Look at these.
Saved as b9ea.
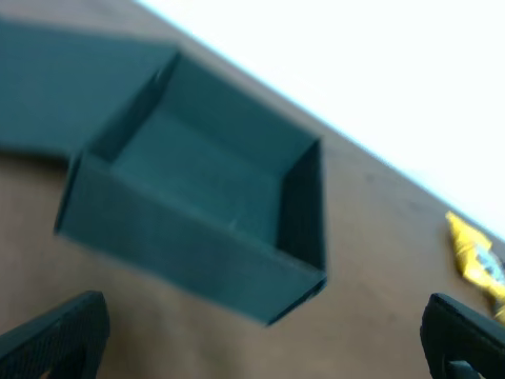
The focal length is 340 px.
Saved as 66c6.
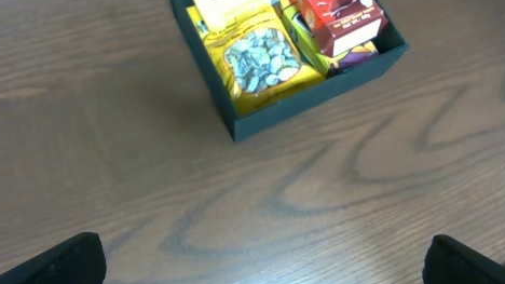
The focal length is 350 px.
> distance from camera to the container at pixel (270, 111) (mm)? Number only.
341
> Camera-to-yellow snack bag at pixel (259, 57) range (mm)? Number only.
392
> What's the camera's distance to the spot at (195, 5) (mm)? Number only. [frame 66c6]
396
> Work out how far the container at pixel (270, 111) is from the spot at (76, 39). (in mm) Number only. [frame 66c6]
264
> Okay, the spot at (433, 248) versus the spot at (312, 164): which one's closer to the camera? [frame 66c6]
spot at (433, 248)
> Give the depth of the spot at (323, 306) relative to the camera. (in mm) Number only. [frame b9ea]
337
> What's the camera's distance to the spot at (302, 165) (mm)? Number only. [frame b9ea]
397
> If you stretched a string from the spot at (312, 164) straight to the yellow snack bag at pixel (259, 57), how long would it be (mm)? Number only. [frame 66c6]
135
